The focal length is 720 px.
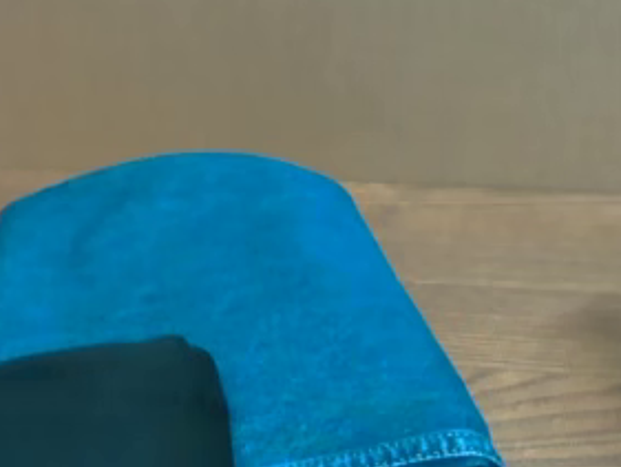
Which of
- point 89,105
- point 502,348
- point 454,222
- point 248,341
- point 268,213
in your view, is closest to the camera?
point 248,341

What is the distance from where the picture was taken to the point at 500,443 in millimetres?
335

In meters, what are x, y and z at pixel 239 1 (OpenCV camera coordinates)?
(-0.055, -0.183, 0.586)

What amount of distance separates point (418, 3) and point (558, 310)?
0.266m

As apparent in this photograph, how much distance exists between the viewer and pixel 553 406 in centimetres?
35.8

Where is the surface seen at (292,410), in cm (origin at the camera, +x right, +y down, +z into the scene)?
(-0.7, 7.3, 29.2)

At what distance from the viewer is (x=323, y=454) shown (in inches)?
10.97

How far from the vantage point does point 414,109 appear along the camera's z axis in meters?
0.596

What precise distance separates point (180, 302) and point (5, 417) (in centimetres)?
12.7

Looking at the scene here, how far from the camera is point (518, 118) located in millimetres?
583

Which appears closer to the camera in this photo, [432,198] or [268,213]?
[268,213]

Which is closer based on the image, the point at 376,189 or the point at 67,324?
the point at 67,324

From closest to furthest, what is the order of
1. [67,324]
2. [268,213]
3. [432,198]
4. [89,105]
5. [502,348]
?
[67,324]
[502,348]
[268,213]
[432,198]
[89,105]

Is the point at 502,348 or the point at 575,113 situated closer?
the point at 502,348

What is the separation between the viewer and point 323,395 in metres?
0.297

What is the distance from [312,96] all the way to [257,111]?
5.0 centimetres

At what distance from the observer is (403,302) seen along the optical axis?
1.195 feet

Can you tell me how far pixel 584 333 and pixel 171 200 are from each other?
0.862ft

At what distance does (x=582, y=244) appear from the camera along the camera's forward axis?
20.22 inches

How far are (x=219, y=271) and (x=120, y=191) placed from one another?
0.111 m

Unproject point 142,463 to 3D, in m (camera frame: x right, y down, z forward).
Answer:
(-0.055, 0.076, 0.235)

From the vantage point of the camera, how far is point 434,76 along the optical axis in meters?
0.582

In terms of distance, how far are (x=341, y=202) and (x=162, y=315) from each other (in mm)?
159
